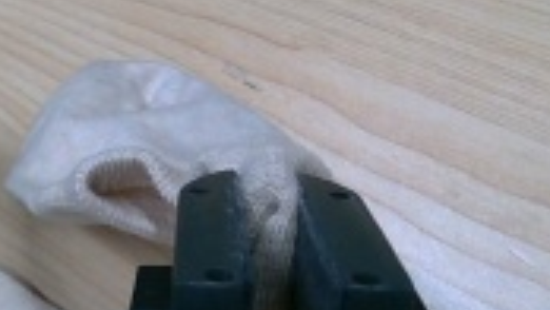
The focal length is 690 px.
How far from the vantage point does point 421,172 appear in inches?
7.36

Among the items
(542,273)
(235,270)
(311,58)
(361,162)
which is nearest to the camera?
(235,270)

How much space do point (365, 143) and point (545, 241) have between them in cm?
5.4

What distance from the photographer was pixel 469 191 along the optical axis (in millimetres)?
180

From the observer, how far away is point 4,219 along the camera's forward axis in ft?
0.664

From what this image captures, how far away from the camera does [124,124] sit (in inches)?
6.68

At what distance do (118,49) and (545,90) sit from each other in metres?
0.140

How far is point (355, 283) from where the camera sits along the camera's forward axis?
0.260 feet

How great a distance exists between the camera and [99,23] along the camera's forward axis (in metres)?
0.258

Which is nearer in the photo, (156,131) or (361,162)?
(156,131)

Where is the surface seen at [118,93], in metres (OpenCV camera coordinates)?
(-0.042, -0.016, 0.184)

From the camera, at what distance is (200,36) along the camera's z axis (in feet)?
0.794

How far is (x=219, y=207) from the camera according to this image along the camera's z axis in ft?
0.323

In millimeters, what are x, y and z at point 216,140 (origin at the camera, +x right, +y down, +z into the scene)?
(-13, -3, 154)

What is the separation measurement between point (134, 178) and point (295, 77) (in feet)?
0.251

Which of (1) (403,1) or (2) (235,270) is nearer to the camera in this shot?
(2) (235,270)

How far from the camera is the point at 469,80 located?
0.676 ft

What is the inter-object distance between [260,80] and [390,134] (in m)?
0.047

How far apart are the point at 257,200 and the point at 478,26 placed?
12.8 cm

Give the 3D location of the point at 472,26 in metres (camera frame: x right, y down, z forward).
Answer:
(0.060, -0.039, 0.220)

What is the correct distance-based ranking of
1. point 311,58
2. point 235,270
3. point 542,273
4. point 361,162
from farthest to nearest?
1. point 311,58
2. point 361,162
3. point 542,273
4. point 235,270

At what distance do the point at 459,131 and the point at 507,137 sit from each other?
0.48 inches
